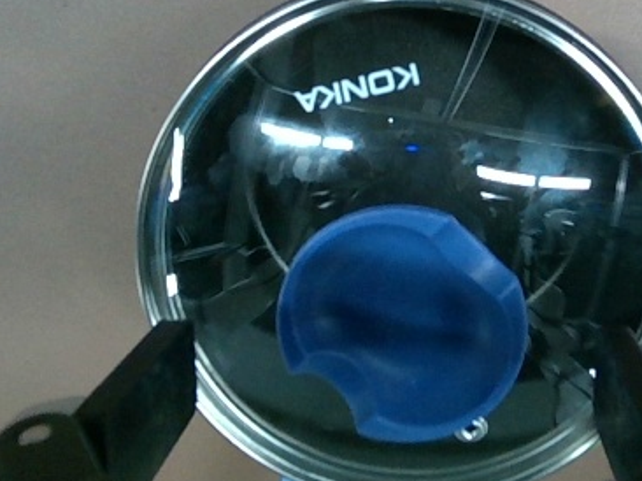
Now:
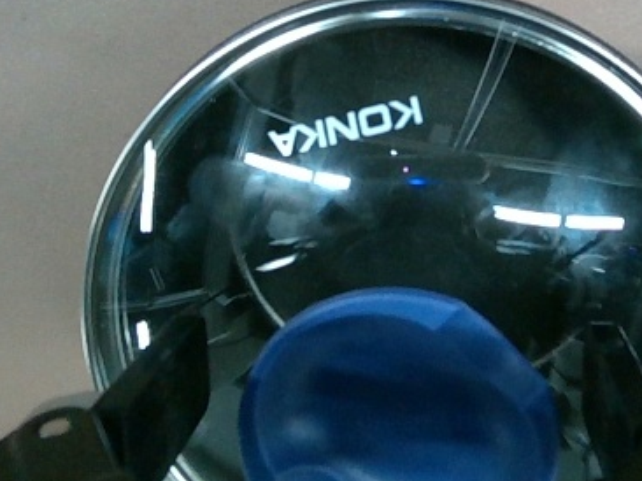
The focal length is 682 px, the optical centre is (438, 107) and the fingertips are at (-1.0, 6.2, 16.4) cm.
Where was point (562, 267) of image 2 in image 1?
[536, 220]
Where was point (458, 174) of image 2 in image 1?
[447, 140]
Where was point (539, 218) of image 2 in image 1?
[516, 178]
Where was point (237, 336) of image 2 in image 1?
[257, 281]
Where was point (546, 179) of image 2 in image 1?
[522, 146]
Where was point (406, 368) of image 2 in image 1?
[407, 271]
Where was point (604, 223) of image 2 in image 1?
[572, 184]
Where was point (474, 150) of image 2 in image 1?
[460, 119]
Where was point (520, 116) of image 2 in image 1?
[500, 91]
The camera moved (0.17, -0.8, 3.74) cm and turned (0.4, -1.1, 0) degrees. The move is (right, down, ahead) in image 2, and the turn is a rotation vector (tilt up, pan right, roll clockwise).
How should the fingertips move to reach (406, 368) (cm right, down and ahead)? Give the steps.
Same point in image 1: (407, 271)
Lens distortion: small
Corrected for the turn = (407, 271) rotated by (-0.4, 1.1, 0) degrees = (420, 276)
Shift in y = 276 - 368 = -92 px
Pixels from centre = 276 - 107 = 169 px
Depth = (focal length * move down - pixels from centre * move ahead) / shift = (682 * (-0.8) - 169 * 3.74) / (-92) = (-545.6 - 632.06) / (-92) = -1177.66 / (-92) = 12.8 cm
Right of the camera = (x - centre x) * depth / focal length = (406 - 438) * 12.8 / 682 = -0.6 cm
Down from the camera = (y - centre y) * depth / focal length = (368 - 107) * 12.8 / 682 = 4.9 cm
Offset = (right, down, depth) - fingertips = (-0.6, 4.9, 12.8) - (-1.0, 6.2, 16.4) = (0.4, -1.3, -3.6) cm
If I closed now, would that point be between the fingertips? maybe
